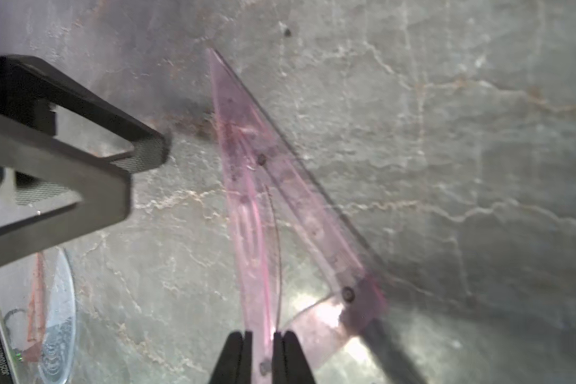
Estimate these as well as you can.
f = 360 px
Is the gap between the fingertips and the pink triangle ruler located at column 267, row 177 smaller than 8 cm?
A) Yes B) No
A
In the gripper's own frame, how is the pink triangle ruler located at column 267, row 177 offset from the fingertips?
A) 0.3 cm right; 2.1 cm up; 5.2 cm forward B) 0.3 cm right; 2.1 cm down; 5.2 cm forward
A
